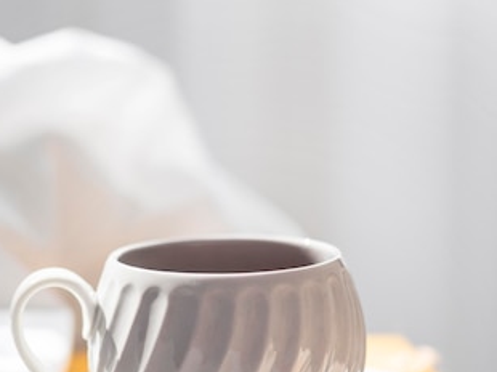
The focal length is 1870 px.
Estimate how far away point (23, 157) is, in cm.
75.8
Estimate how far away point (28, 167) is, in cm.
75.7
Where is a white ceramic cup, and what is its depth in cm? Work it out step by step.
Pixel: (214, 345)
Endpoints: (15, 332), (364, 355)
Size in pixels = sqrt((364 - 15)**2 + (355 - 332)**2) = 350 px
Real size ~ 10.9 cm
Depth = focal length * real size / size in pixels = 1870 * 10.9 / 350 = 58.2 cm
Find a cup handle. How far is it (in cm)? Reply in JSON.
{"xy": [87, 324], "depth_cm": 61.1}
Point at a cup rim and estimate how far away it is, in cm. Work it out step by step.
Pixel: (225, 239)
Endpoints: (108, 255), (340, 252)
Size in pixels = sqrt((340 - 108)**2 + (255 - 252)**2) = 232 px
Real size ~ 7.7 cm
Depth = focal length * real size / size in pixels = 1870 * 7.7 / 232 = 62.1 cm
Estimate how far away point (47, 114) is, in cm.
76.2
